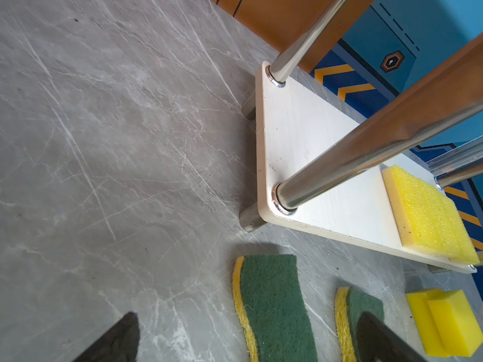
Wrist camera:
- After rotating this photo by 180 degrees, is the yellow sponge at (457, 324) to the left or right of the green sponge at (267, 294)?
- Left
- Which of the green sponge at (267, 294) or the yellow sponge at (457, 324) could the wrist camera touch with a shorter straight move?
- The green sponge
- Suppose the robot picks up the green sponge at (267, 294), then the yellow sponge at (457, 324). Which way does its hand move between the picks, left or right?
- Right
